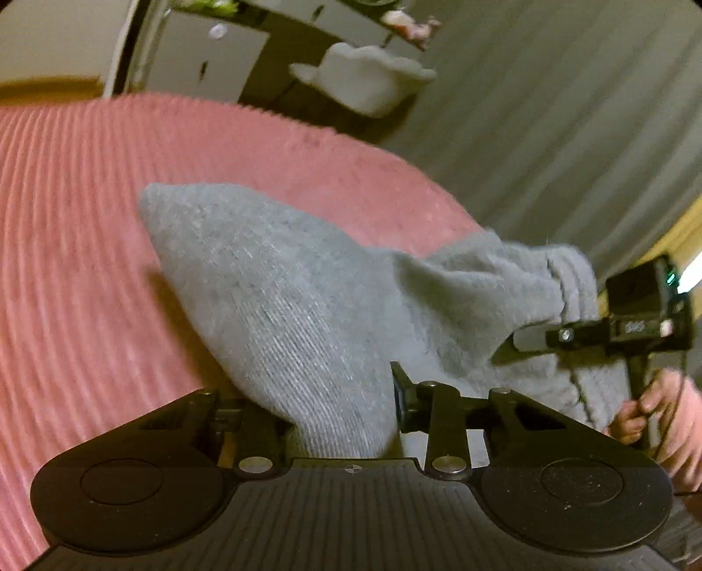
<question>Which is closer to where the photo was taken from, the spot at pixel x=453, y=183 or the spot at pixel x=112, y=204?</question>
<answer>the spot at pixel x=112, y=204</answer>
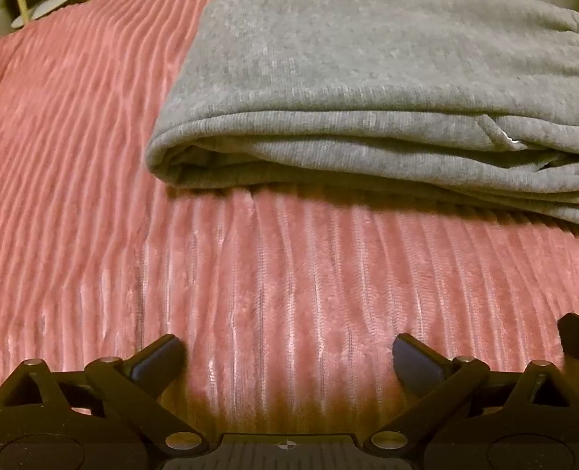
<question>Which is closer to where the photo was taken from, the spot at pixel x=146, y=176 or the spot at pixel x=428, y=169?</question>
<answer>the spot at pixel x=428, y=169</answer>
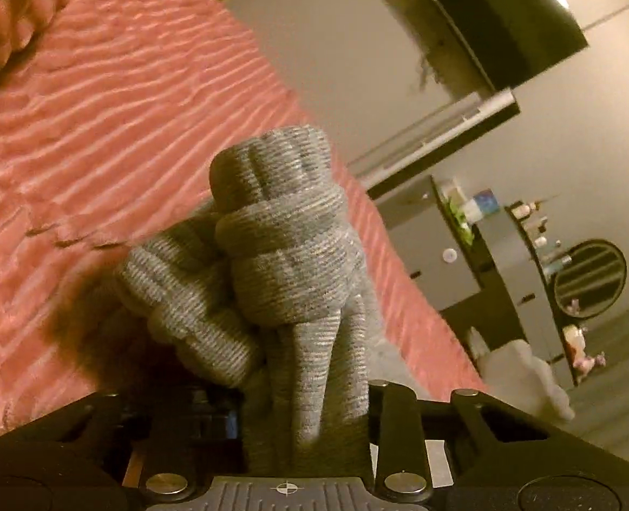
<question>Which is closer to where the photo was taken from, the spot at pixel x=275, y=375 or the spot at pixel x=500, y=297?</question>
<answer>the spot at pixel x=275, y=375</answer>
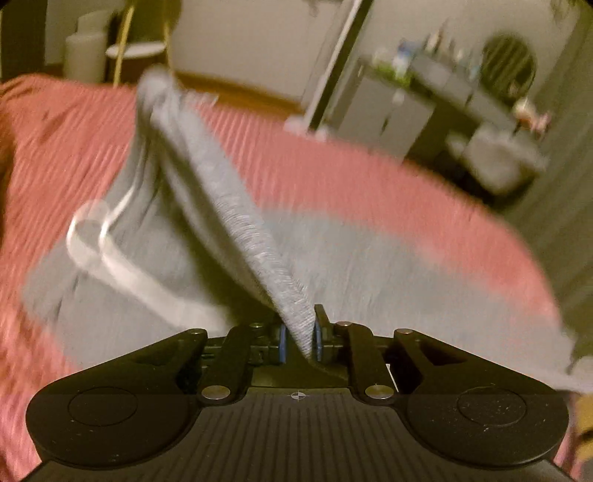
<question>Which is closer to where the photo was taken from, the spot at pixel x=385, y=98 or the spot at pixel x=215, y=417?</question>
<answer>the spot at pixel x=215, y=417</answer>
